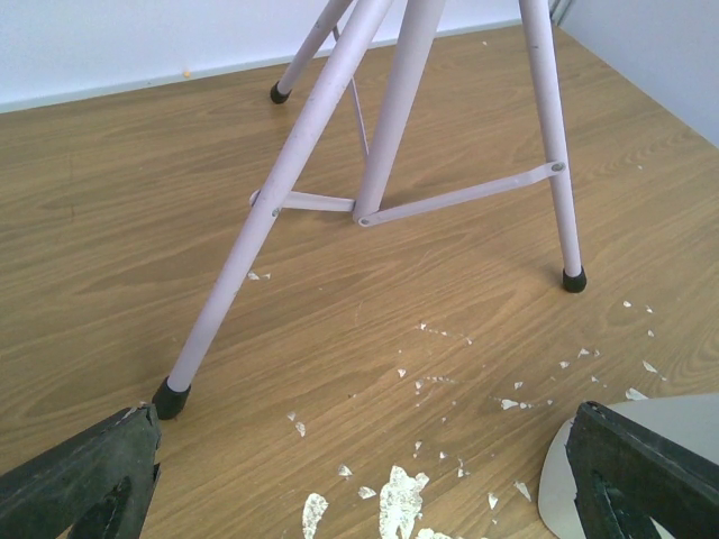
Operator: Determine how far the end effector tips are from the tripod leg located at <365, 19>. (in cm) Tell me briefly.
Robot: 16.7 cm, roughly.
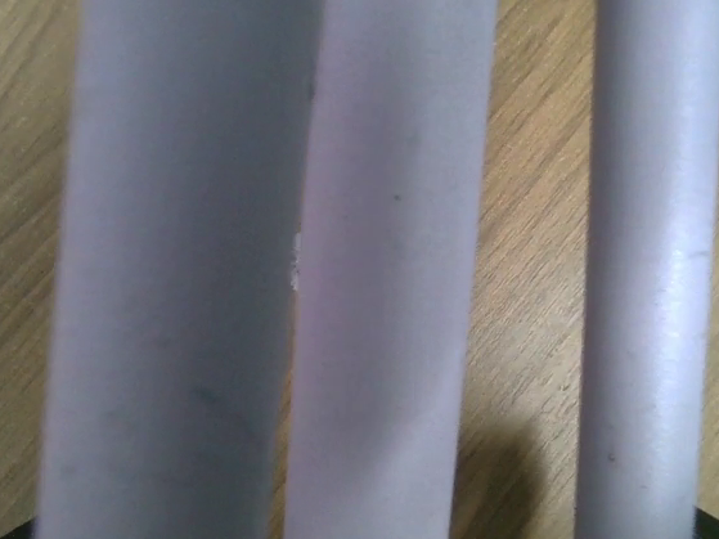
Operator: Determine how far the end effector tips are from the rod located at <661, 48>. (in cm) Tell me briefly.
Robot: 8.3 cm, roughly.
